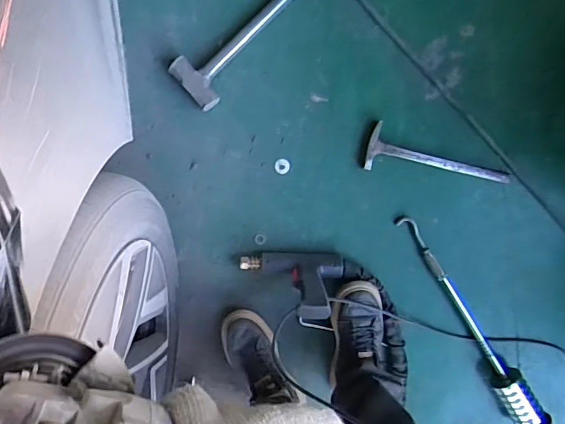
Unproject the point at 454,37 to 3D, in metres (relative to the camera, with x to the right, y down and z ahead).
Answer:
(0.332, -0.337, 0.900)

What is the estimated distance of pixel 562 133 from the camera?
906mm

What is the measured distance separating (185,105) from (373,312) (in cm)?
56.1

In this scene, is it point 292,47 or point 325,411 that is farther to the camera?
point 292,47

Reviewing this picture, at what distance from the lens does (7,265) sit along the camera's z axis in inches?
12.26

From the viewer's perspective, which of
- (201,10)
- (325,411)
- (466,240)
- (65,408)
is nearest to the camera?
(65,408)

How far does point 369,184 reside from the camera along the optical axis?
3.117ft

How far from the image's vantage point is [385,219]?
96.8 centimetres

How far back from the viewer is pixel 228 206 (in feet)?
3.182

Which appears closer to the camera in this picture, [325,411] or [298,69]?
[325,411]

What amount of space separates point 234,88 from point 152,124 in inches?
7.06

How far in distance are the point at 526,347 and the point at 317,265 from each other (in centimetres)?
49.6

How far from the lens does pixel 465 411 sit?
3.398ft

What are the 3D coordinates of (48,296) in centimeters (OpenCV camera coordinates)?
(-22.0, 8.0, 43.9)

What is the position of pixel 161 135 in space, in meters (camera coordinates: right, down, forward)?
(-0.243, -0.155, 0.938)

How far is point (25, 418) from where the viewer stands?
21.6 centimetres

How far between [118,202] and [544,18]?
32.33 inches

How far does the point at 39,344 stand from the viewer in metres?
0.276

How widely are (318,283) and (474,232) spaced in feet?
1.227

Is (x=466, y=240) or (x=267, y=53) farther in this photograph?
(x=466, y=240)

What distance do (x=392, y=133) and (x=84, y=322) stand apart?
677 millimetres

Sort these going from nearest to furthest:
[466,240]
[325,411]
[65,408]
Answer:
1. [65,408]
2. [325,411]
3. [466,240]

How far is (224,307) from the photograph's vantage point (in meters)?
0.979
